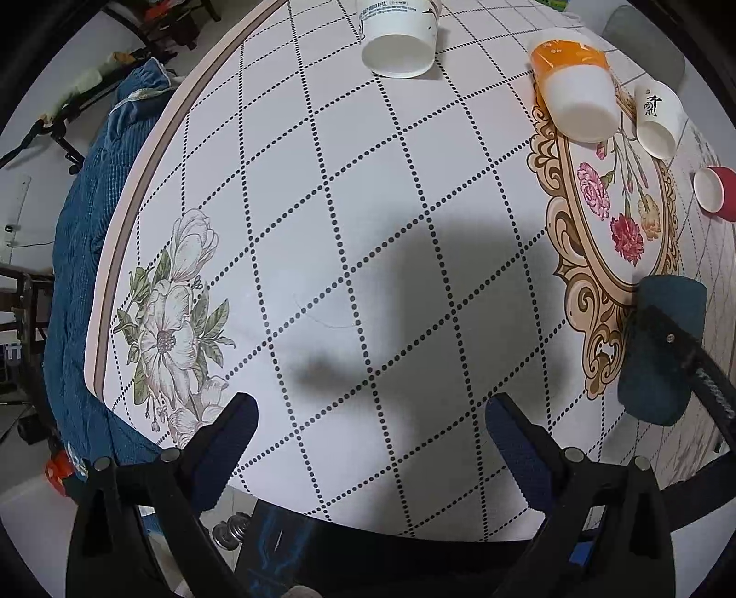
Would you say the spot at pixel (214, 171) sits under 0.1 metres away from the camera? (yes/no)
No.
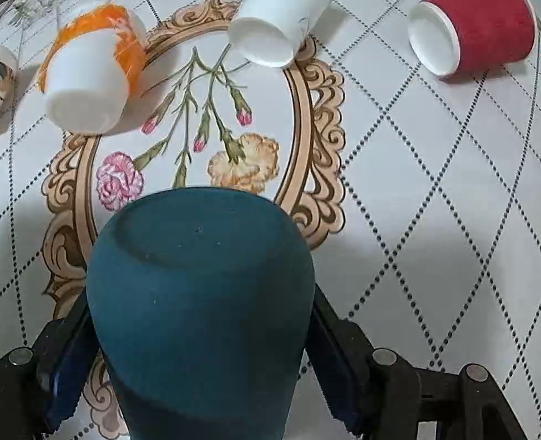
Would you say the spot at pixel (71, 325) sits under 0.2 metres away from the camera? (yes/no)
Yes.
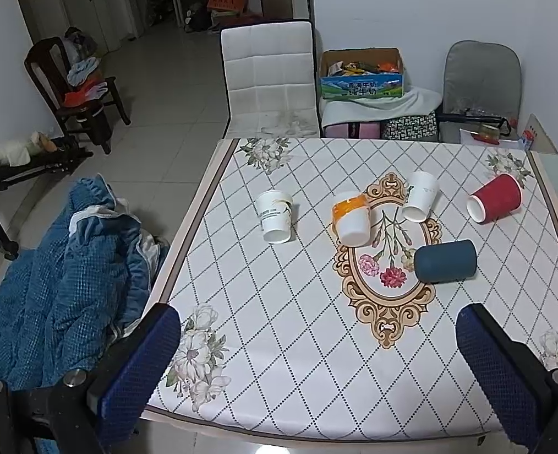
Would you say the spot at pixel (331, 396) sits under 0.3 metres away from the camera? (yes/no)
No.
